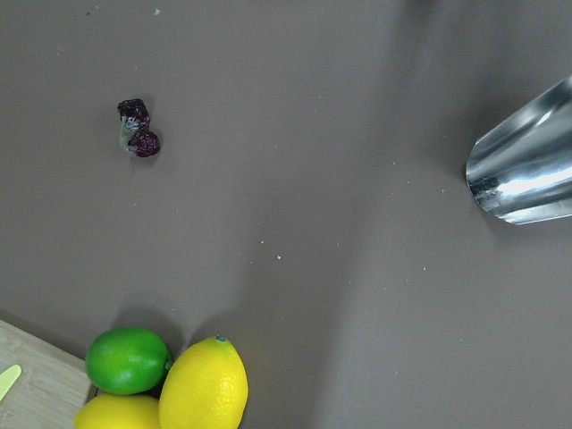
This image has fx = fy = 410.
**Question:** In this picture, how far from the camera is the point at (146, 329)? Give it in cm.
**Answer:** 35.6

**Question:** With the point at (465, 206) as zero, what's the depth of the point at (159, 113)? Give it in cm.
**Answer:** 4.9

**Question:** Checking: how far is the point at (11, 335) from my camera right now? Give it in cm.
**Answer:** 38.7

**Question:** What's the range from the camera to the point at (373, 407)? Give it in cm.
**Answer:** 33.3

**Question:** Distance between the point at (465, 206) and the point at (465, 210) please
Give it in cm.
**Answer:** 0.3

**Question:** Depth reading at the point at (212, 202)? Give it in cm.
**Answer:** 36.0

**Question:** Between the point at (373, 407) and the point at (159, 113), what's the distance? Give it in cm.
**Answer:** 30.9

